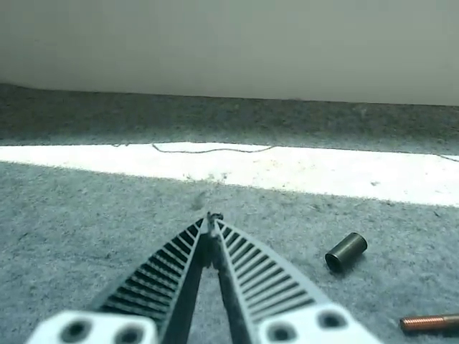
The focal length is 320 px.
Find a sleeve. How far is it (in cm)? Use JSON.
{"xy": [346, 251], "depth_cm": 26.4}
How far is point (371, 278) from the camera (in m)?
0.261
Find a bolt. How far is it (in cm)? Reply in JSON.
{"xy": [430, 323], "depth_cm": 22.8}
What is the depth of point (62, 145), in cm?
41.0
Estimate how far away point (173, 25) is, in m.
0.440
